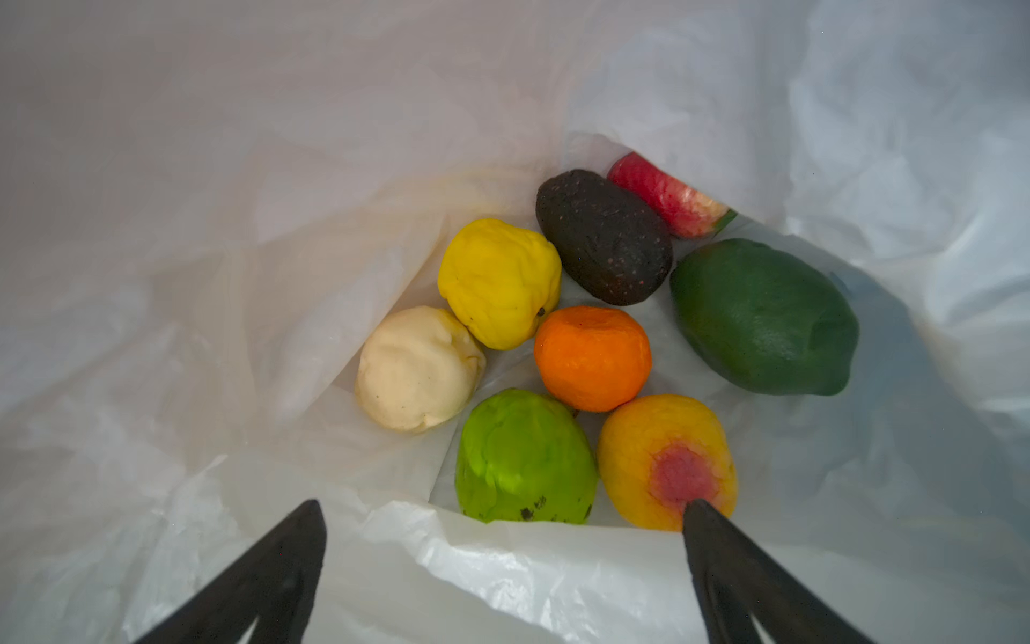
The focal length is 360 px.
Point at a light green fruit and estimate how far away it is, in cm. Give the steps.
Location: (527, 466)
Endpoints: (458, 454), (593, 457)
Apparent size = √((593 − 458)² + (457 − 454)²) = 135 px
Real size ≈ 7.0 cm
Depth = focal length × real size / apparent size = 360 × 7.0 / 135 = 18.7 cm
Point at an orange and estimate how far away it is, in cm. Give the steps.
Location: (591, 350)
Endpoints: (534, 352), (651, 366)
Apparent size = √((651 − 534)² + (366 − 352)²) = 118 px
Real size ≈ 6.2 cm
Depth = focal length × real size / apparent size = 360 × 6.2 / 118 = 18.9 cm
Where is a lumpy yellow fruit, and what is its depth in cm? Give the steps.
Location: (499, 280)
Endpoints: (453, 240), (545, 316)
Apparent size = √((545 − 453)² + (316 − 240)²) = 119 px
Real size ≈ 6.5 cm
Depth = focal length × real size / apparent size = 360 × 6.5 / 119 = 19.7 cm
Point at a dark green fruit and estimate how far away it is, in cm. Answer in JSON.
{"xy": [767, 318], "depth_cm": 16.9}
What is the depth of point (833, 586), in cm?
18.3
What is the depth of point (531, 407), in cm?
18.7
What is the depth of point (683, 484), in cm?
16.2
